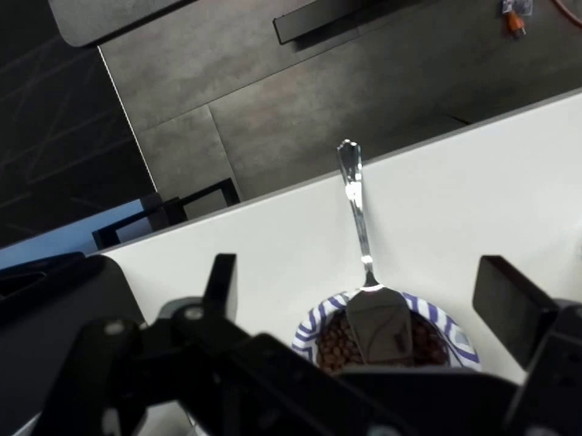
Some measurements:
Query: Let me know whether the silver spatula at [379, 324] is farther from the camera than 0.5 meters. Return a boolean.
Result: false
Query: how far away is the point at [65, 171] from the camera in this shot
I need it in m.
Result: 1.542 meters
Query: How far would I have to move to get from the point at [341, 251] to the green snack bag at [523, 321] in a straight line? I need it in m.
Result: no green snack bag in view
